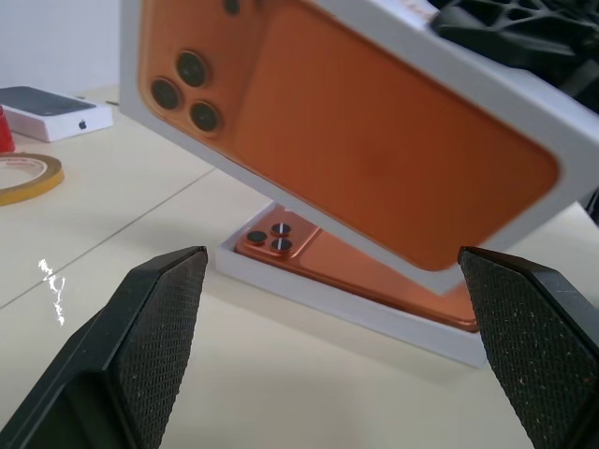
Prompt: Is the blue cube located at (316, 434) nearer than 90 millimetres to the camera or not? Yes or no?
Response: I can't tell, because I don't see any blue cube.

Prompt: Is there a white box in this image? Yes or no?
Response: yes

Prompt: Could you estimate how far pixel (456, 336) is from the camera? [millimetres] Reply in plain English.
Response: Maybe 192 millimetres.

